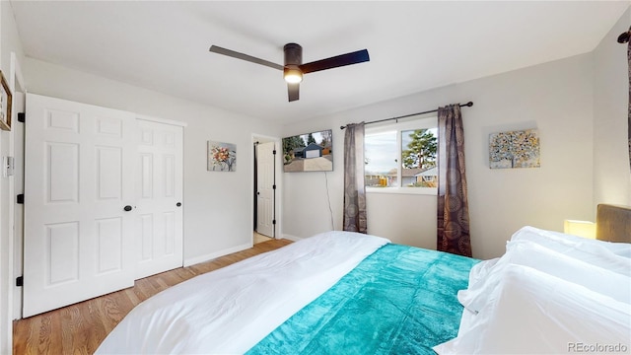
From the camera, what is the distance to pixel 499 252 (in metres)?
2.46

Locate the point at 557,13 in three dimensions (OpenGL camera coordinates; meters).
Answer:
(1.76, 1.20, -1.59)

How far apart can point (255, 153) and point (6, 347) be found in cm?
414

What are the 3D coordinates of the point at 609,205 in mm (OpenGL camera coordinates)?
(2041, -195, -1519)

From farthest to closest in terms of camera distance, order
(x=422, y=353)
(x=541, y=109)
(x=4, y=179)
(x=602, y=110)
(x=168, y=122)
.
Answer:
1. (x=168, y=122)
2. (x=541, y=109)
3. (x=602, y=110)
4. (x=4, y=179)
5. (x=422, y=353)

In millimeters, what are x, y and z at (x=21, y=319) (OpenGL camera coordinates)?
(-2667, -1291, -1984)

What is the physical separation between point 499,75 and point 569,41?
1.83ft

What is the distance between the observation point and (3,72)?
140 cm

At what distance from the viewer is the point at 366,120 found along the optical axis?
3455 millimetres

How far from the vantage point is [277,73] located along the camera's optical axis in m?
2.44

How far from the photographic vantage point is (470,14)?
1598mm

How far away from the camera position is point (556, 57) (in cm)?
213

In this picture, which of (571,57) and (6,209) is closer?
(6,209)

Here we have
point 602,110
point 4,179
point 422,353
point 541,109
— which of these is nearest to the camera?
point 422,353

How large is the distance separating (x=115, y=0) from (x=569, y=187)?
4077 mm

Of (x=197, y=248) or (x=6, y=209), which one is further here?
(x=197, y=248)

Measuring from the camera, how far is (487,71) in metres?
2.42

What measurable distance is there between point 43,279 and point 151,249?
0.91 m

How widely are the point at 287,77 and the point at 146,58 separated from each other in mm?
1469

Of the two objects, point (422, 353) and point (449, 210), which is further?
point (449, 210)

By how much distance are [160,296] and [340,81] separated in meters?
2.60

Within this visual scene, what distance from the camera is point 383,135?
3391mm

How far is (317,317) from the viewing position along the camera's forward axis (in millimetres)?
1020
